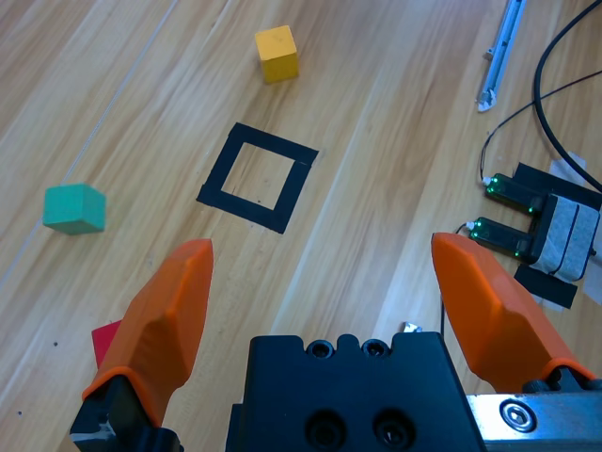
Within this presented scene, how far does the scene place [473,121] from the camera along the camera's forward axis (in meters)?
0.406

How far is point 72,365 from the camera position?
0.358m

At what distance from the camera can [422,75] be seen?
1.399 ft

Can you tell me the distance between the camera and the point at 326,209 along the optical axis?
1.272 feet

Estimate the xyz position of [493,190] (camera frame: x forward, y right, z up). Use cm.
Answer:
(37.1, 19.5, 3.8)

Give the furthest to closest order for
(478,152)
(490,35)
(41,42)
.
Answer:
(41,42), (490,35), (478,152)

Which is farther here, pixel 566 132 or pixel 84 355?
pixel 566 132

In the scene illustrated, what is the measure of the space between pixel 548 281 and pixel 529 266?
0.023 meters

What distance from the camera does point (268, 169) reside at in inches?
15.91

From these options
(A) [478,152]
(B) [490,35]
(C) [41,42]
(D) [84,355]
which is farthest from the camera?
(C) [41,42]

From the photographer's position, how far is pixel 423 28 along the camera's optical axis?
445 mm

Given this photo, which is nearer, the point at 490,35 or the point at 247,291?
the point at 247,291

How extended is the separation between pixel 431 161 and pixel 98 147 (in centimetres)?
37.6

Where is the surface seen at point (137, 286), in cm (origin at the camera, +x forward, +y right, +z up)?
(37.5, -16.5, -5.9)

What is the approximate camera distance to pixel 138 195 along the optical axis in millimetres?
405

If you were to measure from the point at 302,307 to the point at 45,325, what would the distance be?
0.857 feet

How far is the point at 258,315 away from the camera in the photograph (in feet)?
1.187

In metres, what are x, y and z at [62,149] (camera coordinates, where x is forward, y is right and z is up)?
(0.427, -0.276, 0.093)

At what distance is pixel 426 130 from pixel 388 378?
1.248 ft

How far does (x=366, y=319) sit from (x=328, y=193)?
13.4 centimetres

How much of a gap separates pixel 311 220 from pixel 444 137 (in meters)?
0.173

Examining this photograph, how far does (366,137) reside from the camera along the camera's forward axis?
1.341 feet

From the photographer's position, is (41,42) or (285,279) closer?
(285,279)
